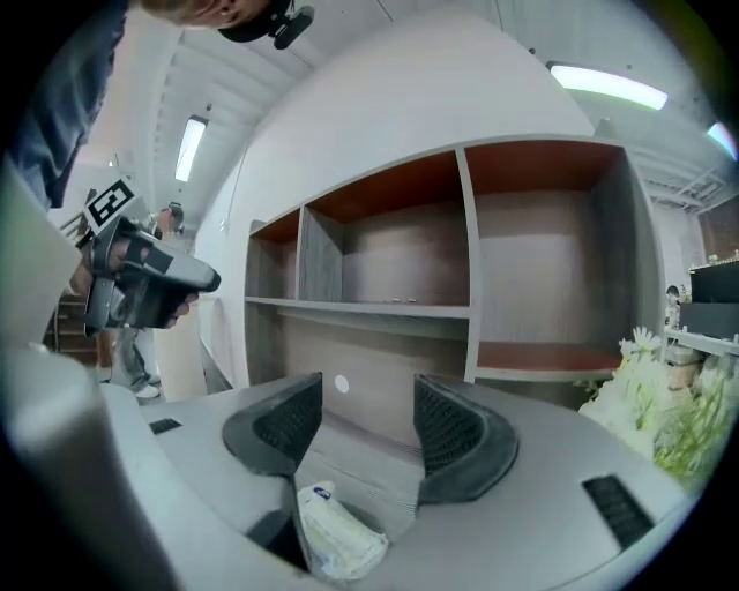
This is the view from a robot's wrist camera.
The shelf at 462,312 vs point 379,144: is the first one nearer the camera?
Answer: Yes
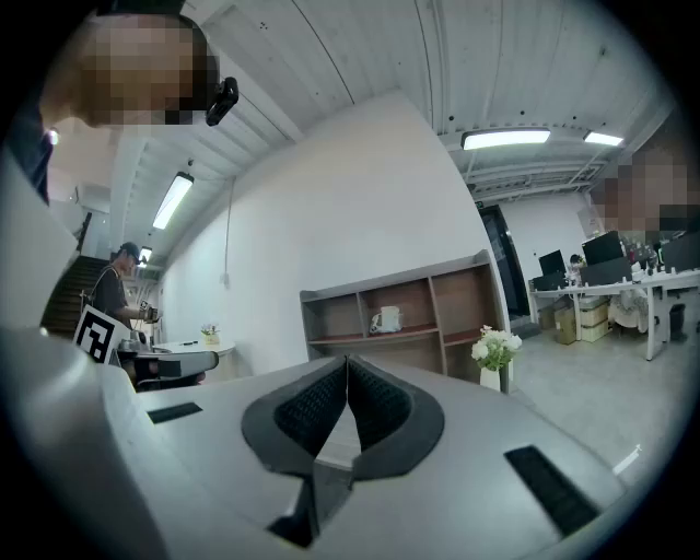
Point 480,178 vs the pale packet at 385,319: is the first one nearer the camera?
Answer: No
